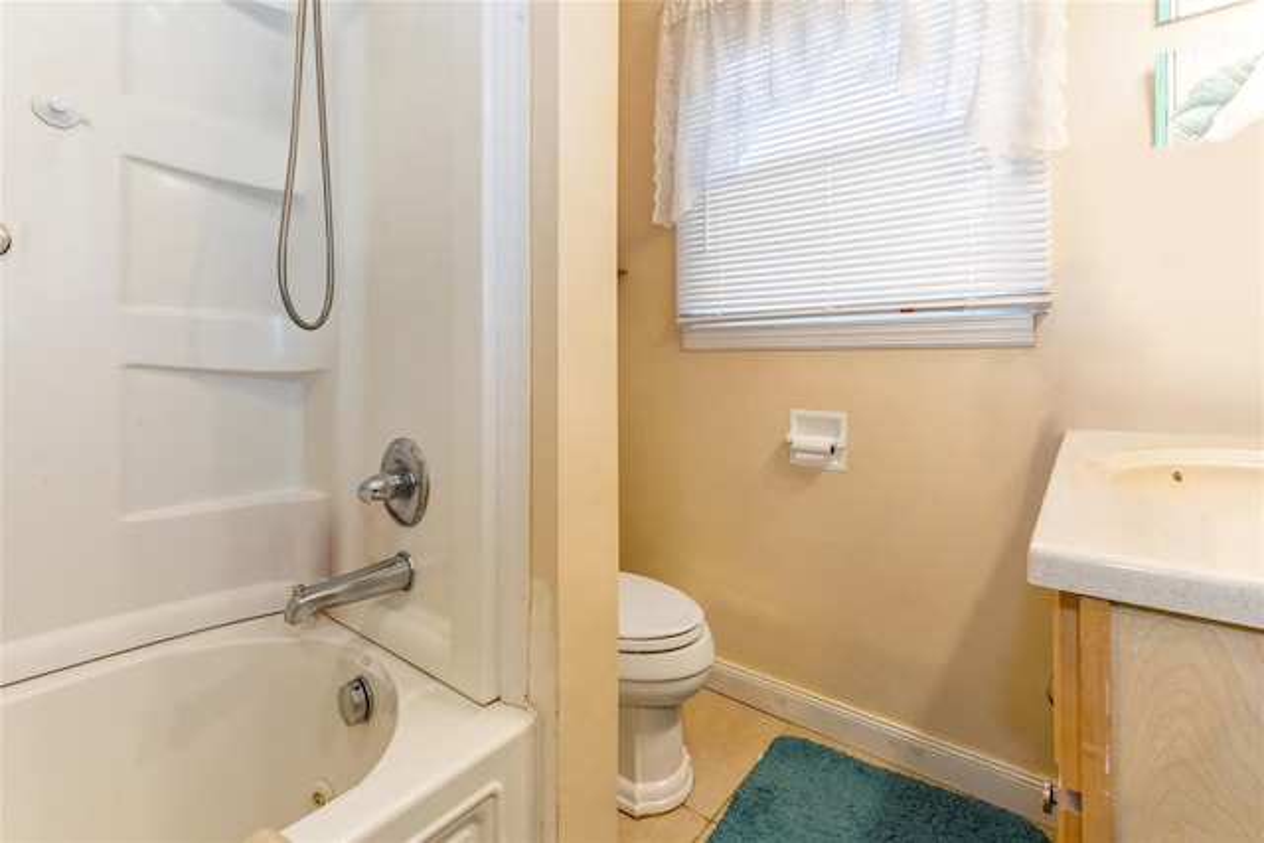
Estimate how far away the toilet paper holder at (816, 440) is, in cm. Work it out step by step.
Edges: (786, 438), (847, 438)
True span ≈ 16.5 cm
Span in the image = 847 - 786 = 61 px
Focal length ≈ 560 px
Distance from the camera = focal length × true span / span in the image = 560 × 16.5 / 61 = 151.5 cm
